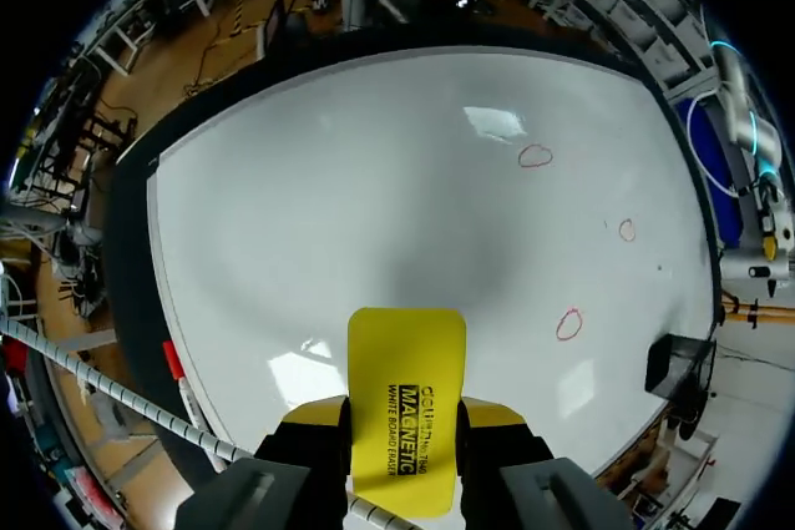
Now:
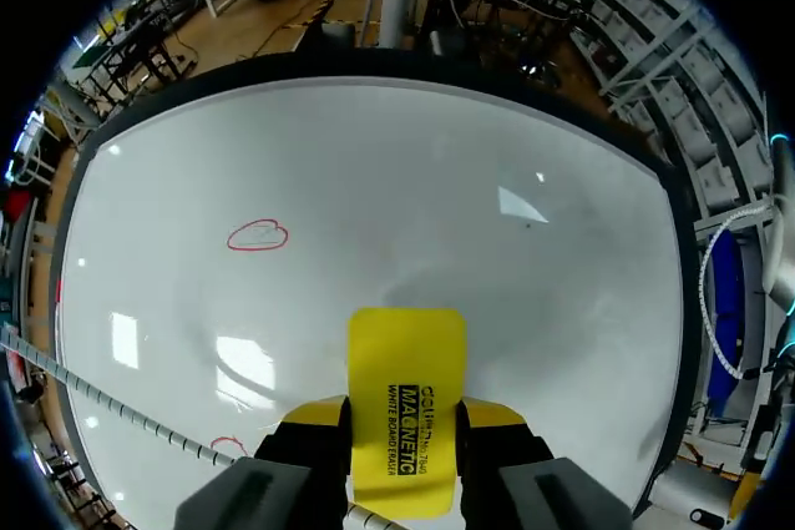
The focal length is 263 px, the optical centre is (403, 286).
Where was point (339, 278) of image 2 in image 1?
[583, 173]
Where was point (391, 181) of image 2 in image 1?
[571, 118]
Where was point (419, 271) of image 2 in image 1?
[603, 163]
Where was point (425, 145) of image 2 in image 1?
[568, 96]
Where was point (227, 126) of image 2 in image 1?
[439, 80]
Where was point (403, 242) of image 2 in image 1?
[592, 150]
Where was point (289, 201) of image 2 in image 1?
[539, 133]
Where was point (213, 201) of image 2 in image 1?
[485, 136]
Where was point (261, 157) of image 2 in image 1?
[498, 104]
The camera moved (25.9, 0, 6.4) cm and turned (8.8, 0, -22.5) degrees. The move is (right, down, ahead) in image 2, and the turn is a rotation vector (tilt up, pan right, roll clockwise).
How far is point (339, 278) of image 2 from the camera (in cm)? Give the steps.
In image 1: (583, 173)
Lens distortion: too large to triangulate
Estimated depth ~ 16.1 cm
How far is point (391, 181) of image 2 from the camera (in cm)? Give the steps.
In image 1: (571, 118)
Lens distortion: too large to triangulate
Estimated depth ~ 17.2 cm
